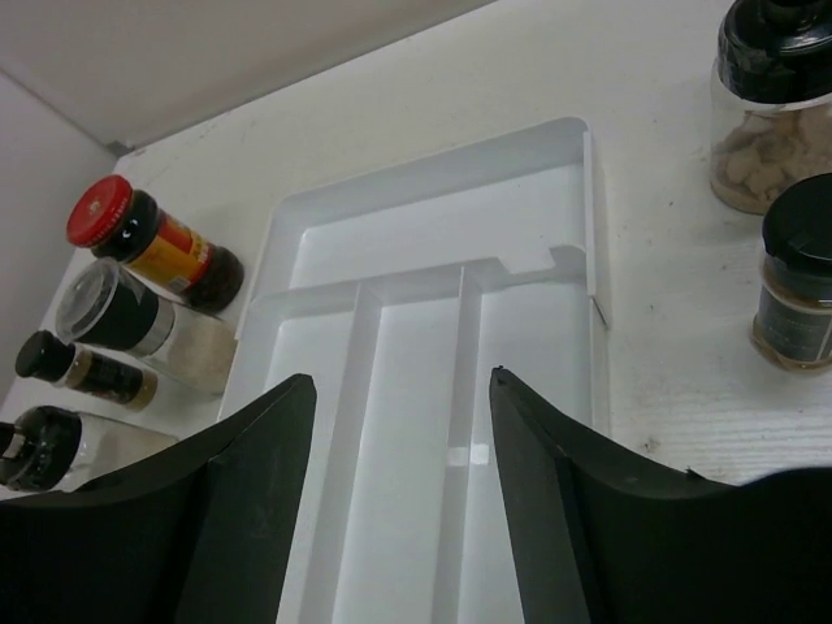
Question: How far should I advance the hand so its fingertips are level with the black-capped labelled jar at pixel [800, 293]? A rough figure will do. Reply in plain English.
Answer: The forward offset of the black-capped labelled jar at pixel [800, 293] from the gripper's fingertips along the approach axis is 4 cm.

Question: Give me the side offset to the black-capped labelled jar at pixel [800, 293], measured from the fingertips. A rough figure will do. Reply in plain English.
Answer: Taken left-right from the claw, the black-capped labelled jar at pixel [800, 293] is located 15 cm right.

